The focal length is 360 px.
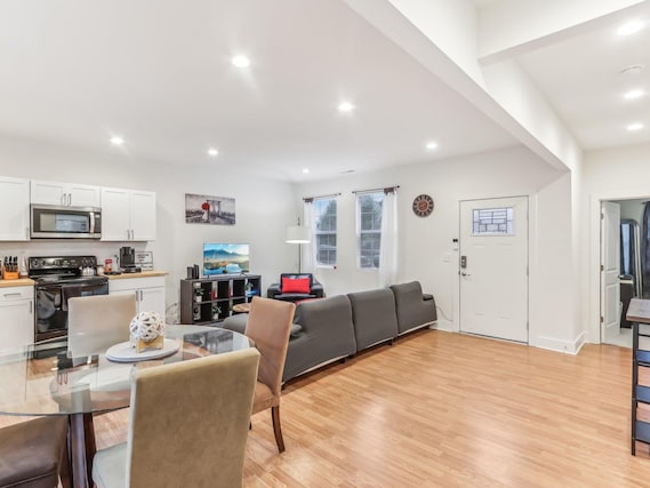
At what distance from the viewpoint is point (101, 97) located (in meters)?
3.07

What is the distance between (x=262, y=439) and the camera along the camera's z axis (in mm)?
2510

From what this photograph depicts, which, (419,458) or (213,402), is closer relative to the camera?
(213,402)

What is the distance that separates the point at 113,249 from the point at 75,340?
299cm

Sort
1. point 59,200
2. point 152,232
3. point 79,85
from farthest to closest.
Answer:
point 152,232, point 59,200, point 79,85

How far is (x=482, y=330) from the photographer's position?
5284 mm

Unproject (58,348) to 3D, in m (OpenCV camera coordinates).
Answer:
(-1.74, 0.68, 2.29)

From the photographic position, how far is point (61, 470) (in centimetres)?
170

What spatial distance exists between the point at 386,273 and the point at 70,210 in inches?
183

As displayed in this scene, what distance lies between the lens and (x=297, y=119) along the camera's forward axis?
3.72 m

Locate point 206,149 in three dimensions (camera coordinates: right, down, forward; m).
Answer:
(-1.64, -1.30, 4.88)

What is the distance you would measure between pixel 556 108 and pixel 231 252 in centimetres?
491

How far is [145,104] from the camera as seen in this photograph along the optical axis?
3255mm

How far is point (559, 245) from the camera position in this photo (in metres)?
4.65

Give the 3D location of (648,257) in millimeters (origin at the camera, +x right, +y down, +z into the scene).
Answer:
(5594, 236, 6468)

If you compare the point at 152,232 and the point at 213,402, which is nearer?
the point at 213,402

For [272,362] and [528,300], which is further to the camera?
[528,300]

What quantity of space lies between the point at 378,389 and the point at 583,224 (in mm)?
3826

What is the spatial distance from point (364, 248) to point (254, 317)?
4133 millimetres

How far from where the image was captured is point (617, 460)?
2.36m

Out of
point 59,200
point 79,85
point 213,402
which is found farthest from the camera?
point 59,200

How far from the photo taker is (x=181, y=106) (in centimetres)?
334

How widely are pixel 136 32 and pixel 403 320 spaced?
14.1 ft
